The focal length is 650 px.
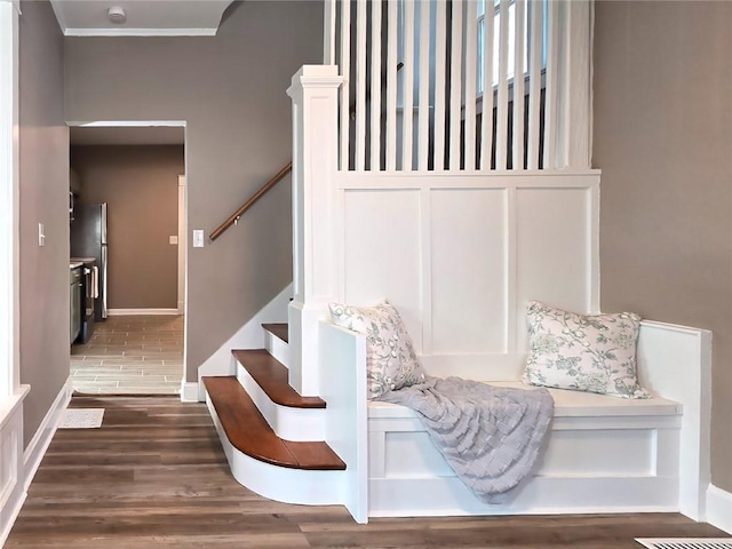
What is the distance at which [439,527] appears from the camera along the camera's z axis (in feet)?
7.75

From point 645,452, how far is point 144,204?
314 inches

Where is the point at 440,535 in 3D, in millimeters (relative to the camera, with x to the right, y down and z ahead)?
(264, 921, 2297)

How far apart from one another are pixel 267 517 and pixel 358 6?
226 centimetres

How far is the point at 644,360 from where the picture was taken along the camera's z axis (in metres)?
2.71

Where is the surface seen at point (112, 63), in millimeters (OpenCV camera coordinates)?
(-1620, -1349, 4168)

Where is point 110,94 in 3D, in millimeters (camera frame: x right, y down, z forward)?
(-1636, -1153, 4172)

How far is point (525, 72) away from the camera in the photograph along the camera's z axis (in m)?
3.88

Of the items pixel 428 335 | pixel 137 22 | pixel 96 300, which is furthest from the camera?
pixel 96 300

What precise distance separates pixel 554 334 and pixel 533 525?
0.80 meters

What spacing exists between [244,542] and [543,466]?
1.15 metres

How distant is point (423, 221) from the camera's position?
298 centimetres

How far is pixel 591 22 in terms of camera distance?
304cm

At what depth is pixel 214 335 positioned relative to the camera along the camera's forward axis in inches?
169

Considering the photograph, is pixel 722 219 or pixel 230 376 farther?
pixel 230 376

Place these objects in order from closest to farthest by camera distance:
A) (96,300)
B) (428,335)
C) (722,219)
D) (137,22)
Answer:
(722,219) < (428,335) < (137,22) < (96,300)

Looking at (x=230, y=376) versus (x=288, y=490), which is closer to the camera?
(x=288, y=490)

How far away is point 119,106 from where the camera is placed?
13.7ft

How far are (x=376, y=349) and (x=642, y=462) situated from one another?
1.13 m

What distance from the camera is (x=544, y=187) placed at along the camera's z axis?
3025 mm

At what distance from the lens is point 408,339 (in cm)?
284

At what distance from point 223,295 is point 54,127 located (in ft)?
4.64

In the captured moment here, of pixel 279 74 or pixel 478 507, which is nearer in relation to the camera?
pixel 478 507
